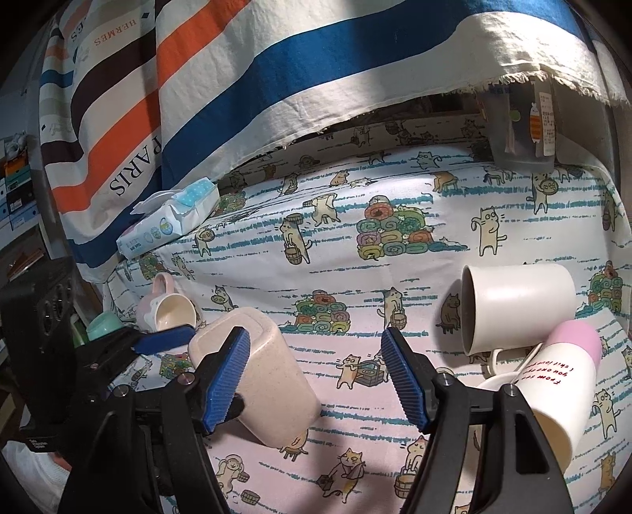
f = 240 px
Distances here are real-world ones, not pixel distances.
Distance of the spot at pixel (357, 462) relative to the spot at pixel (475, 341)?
About 13.2 centimeters.
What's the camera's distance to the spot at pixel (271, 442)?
About 15.9 centimeters.
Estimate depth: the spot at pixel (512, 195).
About 16.2 centimeters.
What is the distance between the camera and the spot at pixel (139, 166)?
About 31.5 centimeters.
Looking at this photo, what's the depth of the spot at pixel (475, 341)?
About 15.8 centimeters.
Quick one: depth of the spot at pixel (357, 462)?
About 13.6 centimeters.
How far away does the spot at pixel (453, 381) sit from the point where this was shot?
About 6.9 centimeters.
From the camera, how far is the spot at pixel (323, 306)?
About 29.3 centimeters.
